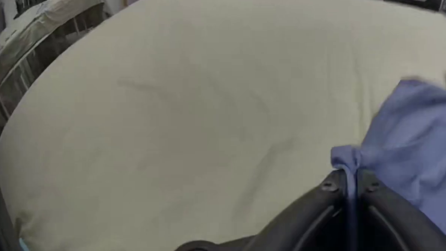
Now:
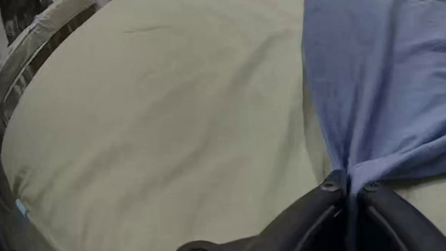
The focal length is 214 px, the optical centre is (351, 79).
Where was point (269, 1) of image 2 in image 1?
[271, 76]
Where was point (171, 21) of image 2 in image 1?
[167, 83]
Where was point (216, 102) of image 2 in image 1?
[217, 225]
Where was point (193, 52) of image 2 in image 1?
[189, 146]
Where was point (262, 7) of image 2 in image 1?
[263, 86]
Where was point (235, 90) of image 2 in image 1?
[234, 214]
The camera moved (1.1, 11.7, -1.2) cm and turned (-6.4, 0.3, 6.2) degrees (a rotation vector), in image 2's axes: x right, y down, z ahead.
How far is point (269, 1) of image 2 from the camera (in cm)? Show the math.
In image 1: (271, 76)
Lens distortion: too large to triangulate
Depth by eye ≈ 36.7 cm
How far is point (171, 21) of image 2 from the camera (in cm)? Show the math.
In image 1: (167, 83)
Lens distortion: too large to triangulate
Depth by eye ≈ 29.4 cm
